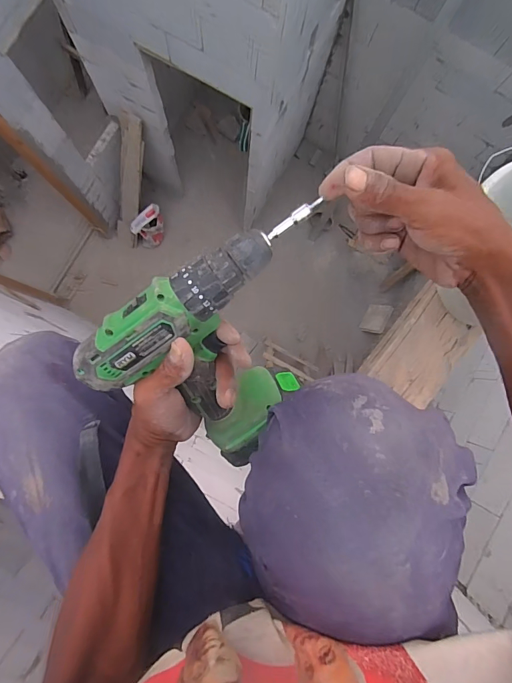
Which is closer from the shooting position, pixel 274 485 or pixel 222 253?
pixel 274 485

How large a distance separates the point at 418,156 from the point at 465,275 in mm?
98

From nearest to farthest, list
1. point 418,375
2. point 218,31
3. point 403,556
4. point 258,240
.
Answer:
point 403,556 → point 258,240 → point 418,375 → point 218,31

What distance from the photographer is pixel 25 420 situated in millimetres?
381

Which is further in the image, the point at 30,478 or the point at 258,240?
the point at 30,478

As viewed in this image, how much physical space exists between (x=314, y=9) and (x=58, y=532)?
2.458 m

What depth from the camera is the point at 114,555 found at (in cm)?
33.6

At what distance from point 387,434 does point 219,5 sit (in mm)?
2020

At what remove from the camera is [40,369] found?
39.7 centimetres

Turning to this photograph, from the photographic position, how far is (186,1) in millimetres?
1645

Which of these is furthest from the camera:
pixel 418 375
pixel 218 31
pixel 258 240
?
pixel 218 31

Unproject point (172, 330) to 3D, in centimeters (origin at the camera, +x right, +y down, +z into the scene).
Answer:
(-6.8, -0.9, 31.1)

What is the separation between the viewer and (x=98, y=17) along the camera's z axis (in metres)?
1.943

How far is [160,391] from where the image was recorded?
330mm

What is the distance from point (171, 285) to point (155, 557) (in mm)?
257

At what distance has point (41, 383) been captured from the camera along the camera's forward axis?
392mm

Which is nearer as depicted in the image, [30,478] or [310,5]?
[30,478]

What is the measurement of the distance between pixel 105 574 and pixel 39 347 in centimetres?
23.3

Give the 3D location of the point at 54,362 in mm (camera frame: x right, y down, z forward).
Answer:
(-213, 22, 402)

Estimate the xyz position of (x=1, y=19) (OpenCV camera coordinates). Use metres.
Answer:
(-1.138, -1.440, 1.696)

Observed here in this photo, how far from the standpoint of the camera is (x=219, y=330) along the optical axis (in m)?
0.348

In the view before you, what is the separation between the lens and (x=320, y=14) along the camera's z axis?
2054 mm

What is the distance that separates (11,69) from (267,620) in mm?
2534
